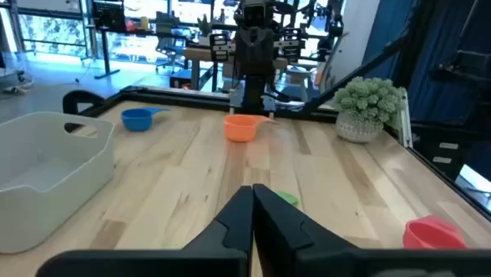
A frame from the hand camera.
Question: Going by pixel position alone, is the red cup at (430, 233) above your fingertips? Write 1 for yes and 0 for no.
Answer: 0.

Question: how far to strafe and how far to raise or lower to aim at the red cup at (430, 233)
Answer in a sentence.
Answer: For the TCP to aim directly at the red cup at (430, 233), the required in-plane correction is 23.1 cm to the right and 14.7 cm down.

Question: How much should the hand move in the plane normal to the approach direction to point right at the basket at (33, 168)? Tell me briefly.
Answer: It's 30.9 cm to the left and 11.5 cm down.

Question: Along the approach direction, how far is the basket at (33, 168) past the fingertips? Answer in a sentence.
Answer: The approach-axis offset between the TCP and the basket at (33, 168) is 28.2 cm.

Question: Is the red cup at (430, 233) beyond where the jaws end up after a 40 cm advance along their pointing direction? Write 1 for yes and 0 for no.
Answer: 0

